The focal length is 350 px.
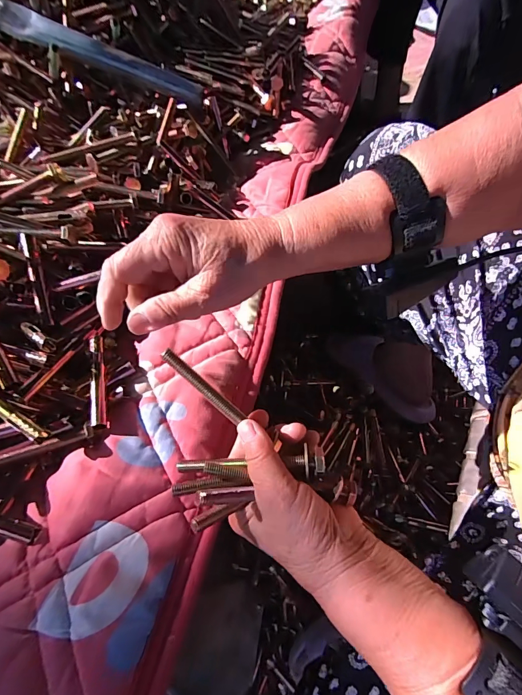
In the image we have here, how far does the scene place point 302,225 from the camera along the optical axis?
234mm

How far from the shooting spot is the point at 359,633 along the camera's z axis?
181 millimetres

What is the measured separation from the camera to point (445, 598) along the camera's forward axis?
0.195 m

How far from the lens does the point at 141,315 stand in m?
0.226

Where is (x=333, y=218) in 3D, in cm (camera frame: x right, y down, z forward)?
(4.7, -8.1, 23.5)

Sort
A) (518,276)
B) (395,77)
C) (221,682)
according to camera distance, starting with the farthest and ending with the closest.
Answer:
(395,77), (221,682), (518,276)

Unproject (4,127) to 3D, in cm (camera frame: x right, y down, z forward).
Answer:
(-28.6, -24.1, 42.6)

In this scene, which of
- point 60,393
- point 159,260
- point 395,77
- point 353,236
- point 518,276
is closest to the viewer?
point 159,260

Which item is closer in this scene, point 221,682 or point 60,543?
point 60,543

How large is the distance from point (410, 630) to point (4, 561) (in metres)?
0.263

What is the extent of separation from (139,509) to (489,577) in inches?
9.20

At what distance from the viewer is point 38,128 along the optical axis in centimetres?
43.2

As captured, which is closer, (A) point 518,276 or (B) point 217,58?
(A) point 518,276

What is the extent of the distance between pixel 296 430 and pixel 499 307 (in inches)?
10.41

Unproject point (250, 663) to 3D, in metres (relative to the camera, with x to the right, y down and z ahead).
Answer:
(-0.015, 0.480, 0.488)

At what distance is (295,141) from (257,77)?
9.7cm

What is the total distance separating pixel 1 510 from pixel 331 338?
1.992ft

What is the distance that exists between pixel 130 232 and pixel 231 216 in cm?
11.3

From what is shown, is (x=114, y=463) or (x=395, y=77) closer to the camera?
(x=114, y=463)

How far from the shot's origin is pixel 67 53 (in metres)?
0.420

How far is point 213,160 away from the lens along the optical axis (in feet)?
1.567

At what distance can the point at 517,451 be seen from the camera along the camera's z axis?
299 millimetres

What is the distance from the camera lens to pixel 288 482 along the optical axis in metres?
0.213
